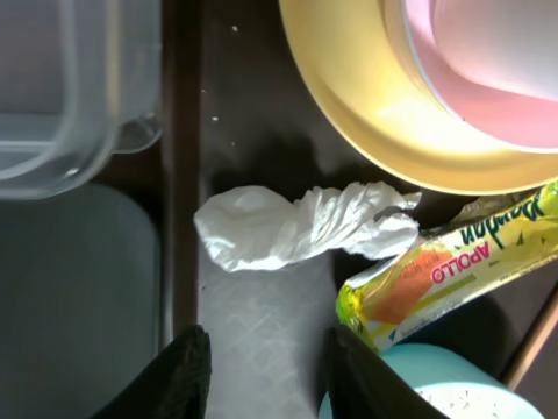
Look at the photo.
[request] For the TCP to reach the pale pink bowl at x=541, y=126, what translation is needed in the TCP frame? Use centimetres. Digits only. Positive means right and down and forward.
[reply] (+10.1, -4.0, +6.4)
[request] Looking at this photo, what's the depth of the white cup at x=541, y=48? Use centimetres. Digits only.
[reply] 9.6
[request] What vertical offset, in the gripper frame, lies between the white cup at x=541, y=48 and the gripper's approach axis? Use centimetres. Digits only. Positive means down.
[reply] -6.7
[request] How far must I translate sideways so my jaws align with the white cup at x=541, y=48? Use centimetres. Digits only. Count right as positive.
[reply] +7.2
